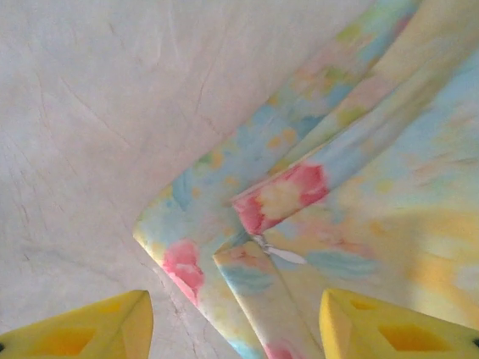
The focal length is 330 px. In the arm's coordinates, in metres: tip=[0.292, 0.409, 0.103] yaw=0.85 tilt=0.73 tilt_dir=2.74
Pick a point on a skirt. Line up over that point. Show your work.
Skirt: at (370, 190)
Going straight down, the gripper lands at: (275, 286)
Offset right in the picture ~ 0.048 m
Offset up in the picture ~ 0.046 m
Picture right, in the arm's axes = (cos(yaw), sin(yaw)) = (cos(0.85), sin(0.85)) = (0.660, 0.751)
Picture up, in the arm's axes = (-sin(yaw), cos(yaw)) = (-0.751, 0.660)
Move = offset right * picture right + offset up * picture up = 0.048 * (0.660, 0.751) + 0.046 * (-0.751, 0.660) = (-0.003, 0.066) m
Target = tip + move = (0.292, 0.409) + (-0.003, 0.066) = (0.289, 0.475) m
Distance to move = sqrt((-0.003)**2 + 0.066**2) = 0.066 m
Lined up before moving (within 0.02 m)? 0.066 >= 0.02, so no
